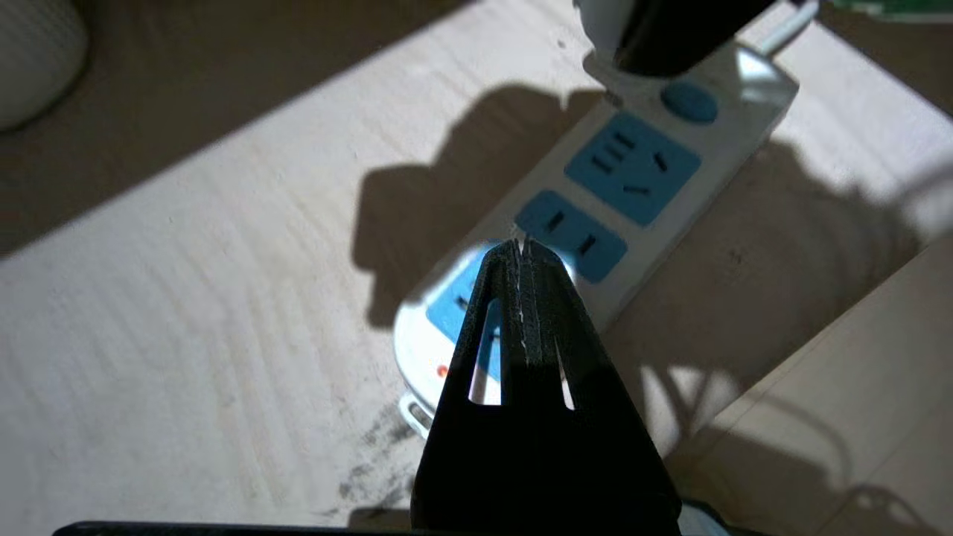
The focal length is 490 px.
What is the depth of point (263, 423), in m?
0.18
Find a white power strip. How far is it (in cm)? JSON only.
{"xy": [610, 198], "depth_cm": 17.0}
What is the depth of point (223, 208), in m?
0.22
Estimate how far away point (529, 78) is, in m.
0.24
